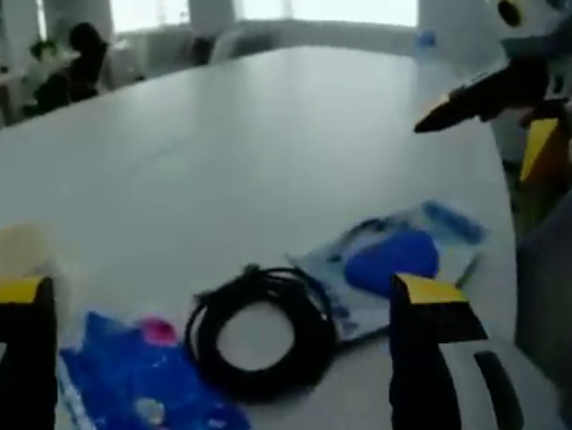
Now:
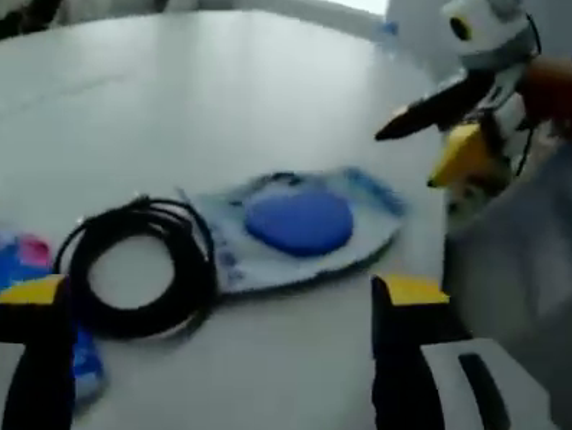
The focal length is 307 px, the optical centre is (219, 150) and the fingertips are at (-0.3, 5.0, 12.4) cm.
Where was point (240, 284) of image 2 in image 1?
[356, 332]
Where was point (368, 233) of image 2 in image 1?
[450, 264]
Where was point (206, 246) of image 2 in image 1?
[322, 303]
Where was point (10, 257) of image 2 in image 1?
[136, 341]
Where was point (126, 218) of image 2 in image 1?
[243, 289]
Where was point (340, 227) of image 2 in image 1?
[427, 263]
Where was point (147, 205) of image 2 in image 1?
[263, 275]
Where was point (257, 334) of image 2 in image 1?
[372, 372]
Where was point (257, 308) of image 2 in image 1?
[370, 351]
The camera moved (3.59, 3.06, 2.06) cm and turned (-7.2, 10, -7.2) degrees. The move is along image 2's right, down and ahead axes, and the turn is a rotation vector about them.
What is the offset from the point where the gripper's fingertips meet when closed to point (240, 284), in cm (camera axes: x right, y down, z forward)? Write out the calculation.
Match in image 1: (356, 332)
Lens distortion: too large to triangulate
Depth ≈ 18.8 cm
Right of the camera ≈ 1.4 cm
Down from the camera ≈ 8.8 cm
Offset = (right, down, depth) - fingertips = (1.4, 8.8, 18.8) - (-0.3, 5.0, 12.4) = (1.7, 3.8, 6.4) cm
Between the fingers? no
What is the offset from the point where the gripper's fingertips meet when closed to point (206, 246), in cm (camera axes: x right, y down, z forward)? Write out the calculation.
Match in image 1: (322, 303)
Lens distortion: too large to triangulate
Depth ≈ 20.2 cm
Right of the camera ≈ -0.9 cm
Down from the camera ≈ 6.5 cm
Offset = (right, down, depth) - fingertips = (-0.9, 6.5, 20.2) - (-0.3, 5.0, 12.4) = (-0.6, 1.5, 7.8) cm
Between the fingers? no
